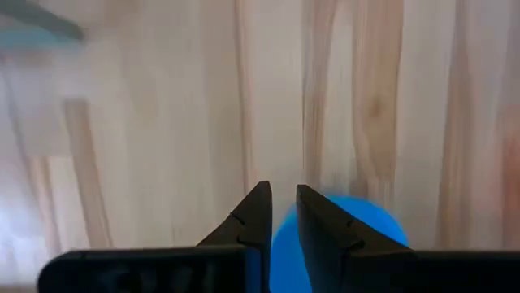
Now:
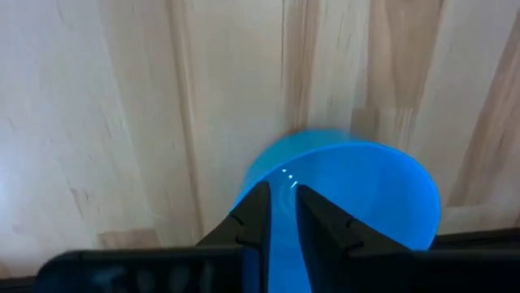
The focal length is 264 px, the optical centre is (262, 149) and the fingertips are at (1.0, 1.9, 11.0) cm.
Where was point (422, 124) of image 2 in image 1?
[399, 191]
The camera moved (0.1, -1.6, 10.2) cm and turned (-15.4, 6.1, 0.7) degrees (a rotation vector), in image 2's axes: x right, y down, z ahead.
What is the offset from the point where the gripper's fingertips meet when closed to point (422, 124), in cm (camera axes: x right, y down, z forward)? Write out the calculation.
In image 1: (399, 191)
Lens distortion: small
With the camera's turn undone = (399, 191) rotated by (15.4, -6.1, -0.7) degrees = (364, 118)
Shift in x = 364 − 422 = -58 px
Pixels from centre = 364 − 262 = 102 px
Depth = (focal length × move right − pixels from centre × move ahead) ÷ shift = (264 × 0.1 − 102 × 10.2) ÷ (-58) = (26.4 − 1040.4) ÷ (-58) = -1014 ÷ (-58) = 17.5 cm
Right of the camera = (x − centre x) × depth ÷ focal length = (422 − 262) × 17.5 ÷ 264 = 10.6 cm
Down from the camera = (y − centre y) × depth ÷ focal length = (124 − 149) × 17.5 ÷ 264 = -1.7 cm
Offset = (right, down, depth) − fingertips = (10.6, -1.7, 17.5) − (1.0, 1.9, 11.0) = (9.6, -3.6, 6.5) cm
Between the fingers? no
